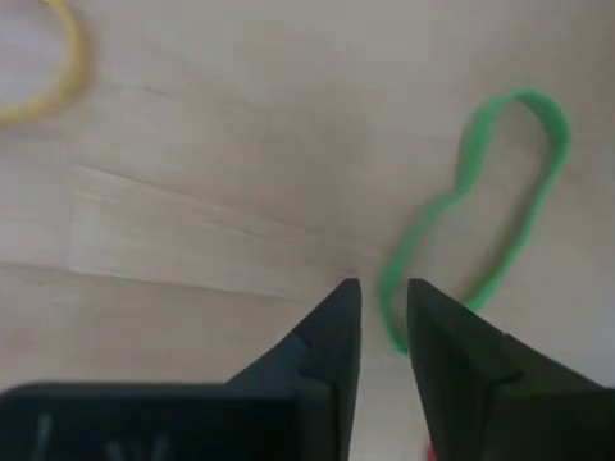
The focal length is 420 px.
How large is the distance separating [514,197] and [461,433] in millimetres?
63

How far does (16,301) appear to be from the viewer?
108 millimetres

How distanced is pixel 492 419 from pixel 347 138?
0.227ft

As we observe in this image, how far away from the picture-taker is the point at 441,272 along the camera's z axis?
4.32 inches

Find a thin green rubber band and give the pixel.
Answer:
[481, 219]

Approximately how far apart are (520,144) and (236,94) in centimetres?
7.3

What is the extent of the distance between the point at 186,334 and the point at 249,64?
7.0cm

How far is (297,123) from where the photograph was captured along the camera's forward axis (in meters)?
0.102

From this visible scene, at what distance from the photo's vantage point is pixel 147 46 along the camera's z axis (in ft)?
0.323

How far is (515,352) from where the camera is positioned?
0.065 metres

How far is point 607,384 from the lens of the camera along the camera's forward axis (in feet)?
0.392

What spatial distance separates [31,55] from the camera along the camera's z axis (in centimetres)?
9.8

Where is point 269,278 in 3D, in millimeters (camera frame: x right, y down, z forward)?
(-9, 12, 109)

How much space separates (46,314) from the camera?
10.9cm

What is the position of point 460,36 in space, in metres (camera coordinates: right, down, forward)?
(0.038, -0.048, 0.099)
